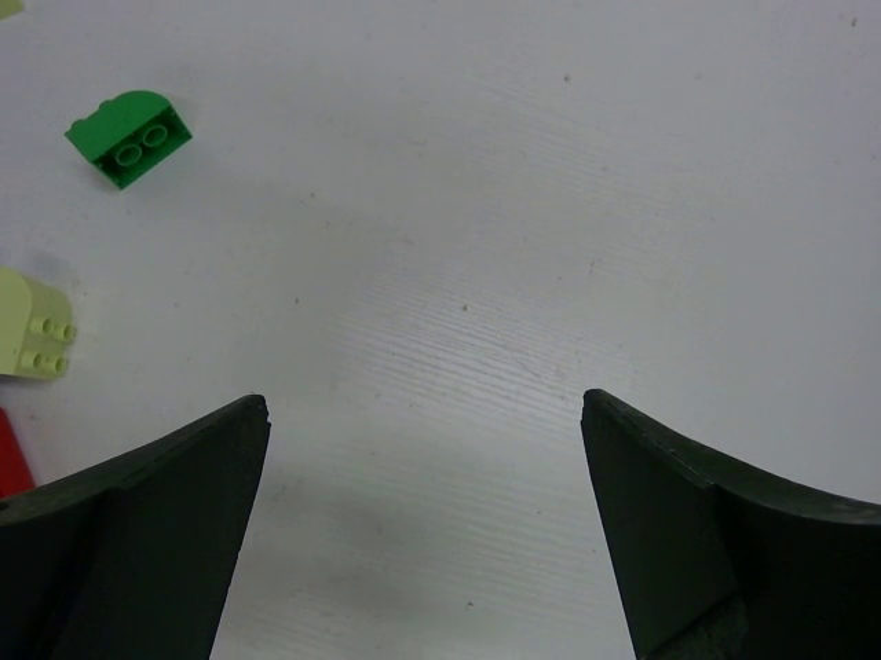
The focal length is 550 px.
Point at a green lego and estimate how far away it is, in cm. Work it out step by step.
Position in the image: (132, 129)
Opposite edges: (90, 162), (169, 102)
Span in the image = sqrt((169 - 90)^2 + (162 - 102)^2) = 99 px
Real span: about 4.6 cm
Distance from the camera = focal length * real span / span in the image = 550 * 4.6 / 99 = 25.6 cm
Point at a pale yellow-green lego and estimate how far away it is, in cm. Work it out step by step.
Position in the image: (37, 329)
Opposite edges: (38, 282), (38, 377)
Span in the image = 377 - 282 = 95 px
Real span: about 4.4 cm
Distance from the camera = focal length * real span / span in the image = 550 * 4.4 / 95 = 25.5 cm
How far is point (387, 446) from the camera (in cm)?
27.2
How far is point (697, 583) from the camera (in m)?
0.082
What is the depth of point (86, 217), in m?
0.277
